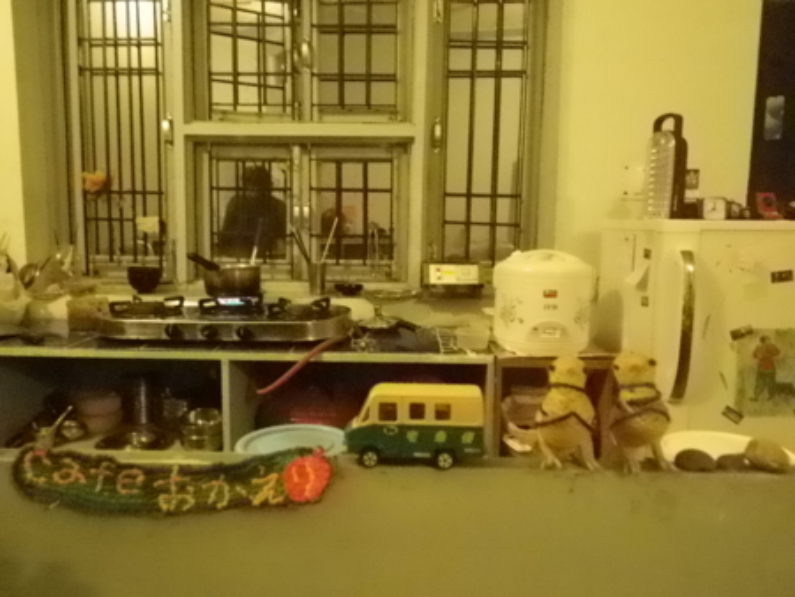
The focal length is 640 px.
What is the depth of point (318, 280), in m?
1.95
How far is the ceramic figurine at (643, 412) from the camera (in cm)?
100.1
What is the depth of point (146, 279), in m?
1.98
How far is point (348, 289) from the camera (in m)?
1.95
